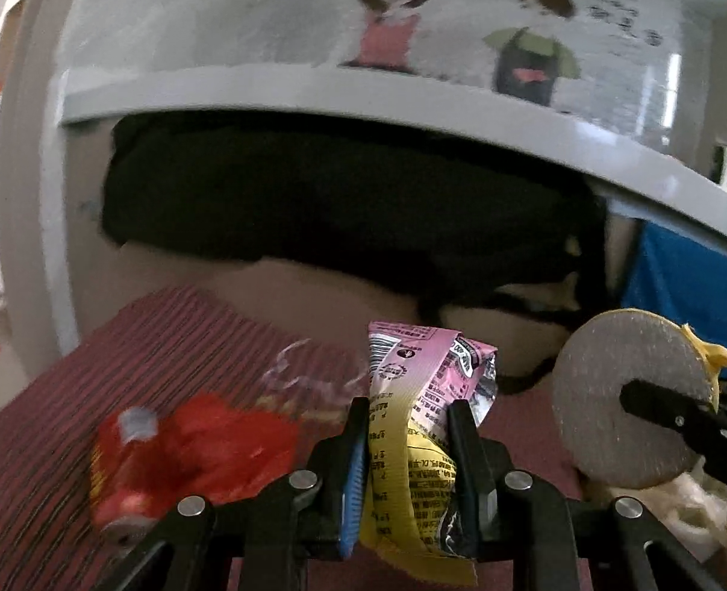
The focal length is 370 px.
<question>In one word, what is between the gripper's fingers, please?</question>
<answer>Wrapper</answer>
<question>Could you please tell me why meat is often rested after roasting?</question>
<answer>To help it keep its juices.</answer>
<question>Out of the dark bag located at (317, 206) and the crushed red can located at (167, 459), which one is the farther away?</question>
<answer>the dark bag</answer>
<question>From the camera, how far is the blue cloth located at (709, 290)?</question>
<answer>0.319 metres</answer>
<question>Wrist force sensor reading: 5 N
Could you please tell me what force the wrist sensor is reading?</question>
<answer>The wrist force sensor reads 5 N.</answer>
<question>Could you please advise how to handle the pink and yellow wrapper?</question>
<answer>Grip it lightly; it crumples easily.</answer>
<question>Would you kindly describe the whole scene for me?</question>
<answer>A black gripper holds a crumpled pink and yellow wrapper above a dark red striped cloth. A red item lies on the left, a round grey disc is on the right, and a large black bag is behind them. Above the bag is a pale panel with cartoon figures on it.</answer>
